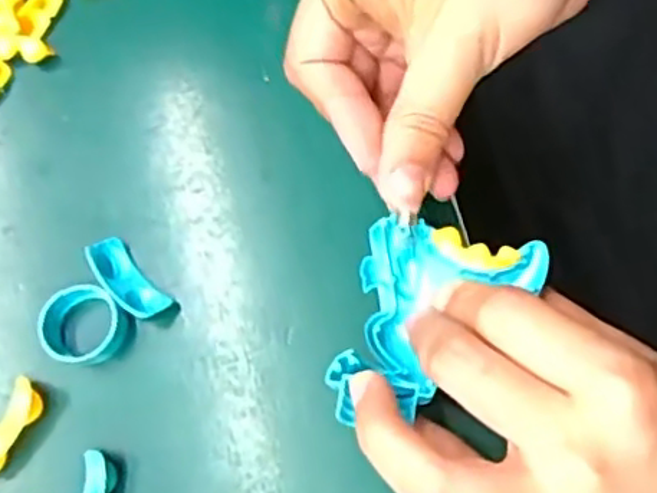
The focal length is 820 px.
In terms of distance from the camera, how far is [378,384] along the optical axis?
24.3 centimetres

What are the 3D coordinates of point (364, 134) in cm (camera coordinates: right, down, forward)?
(1.2, -3.5, 25.7)

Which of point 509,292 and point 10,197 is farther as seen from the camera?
point 10,197

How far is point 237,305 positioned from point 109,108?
91 millimetres

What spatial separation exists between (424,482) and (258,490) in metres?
0.080

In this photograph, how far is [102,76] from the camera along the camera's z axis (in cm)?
32.5

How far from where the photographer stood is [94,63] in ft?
1.073

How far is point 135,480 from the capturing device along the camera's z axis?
28.8 centimetres

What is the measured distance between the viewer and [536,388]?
0.219 m

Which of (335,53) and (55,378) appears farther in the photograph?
(55,378)

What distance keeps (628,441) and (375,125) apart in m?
0.119

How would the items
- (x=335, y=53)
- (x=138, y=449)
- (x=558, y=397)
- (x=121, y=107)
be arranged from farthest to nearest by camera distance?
(x=121, y=107), (x=138, y=449), (x=335, y=53), (x=558, y=397)

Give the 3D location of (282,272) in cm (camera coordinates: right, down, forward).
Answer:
(-1.5, 0.9, 29.5)

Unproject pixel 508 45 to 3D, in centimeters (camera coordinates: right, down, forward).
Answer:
(5.6, -6.2, 24.6)

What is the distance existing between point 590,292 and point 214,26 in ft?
0.659

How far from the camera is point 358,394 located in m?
0.242

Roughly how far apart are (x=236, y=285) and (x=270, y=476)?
0.213 feet

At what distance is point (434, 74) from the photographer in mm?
248

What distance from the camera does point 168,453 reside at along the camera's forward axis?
0.288 meters

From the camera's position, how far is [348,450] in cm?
27.5

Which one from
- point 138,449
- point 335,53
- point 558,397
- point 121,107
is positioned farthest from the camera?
point 121,107

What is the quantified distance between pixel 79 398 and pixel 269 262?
77mm
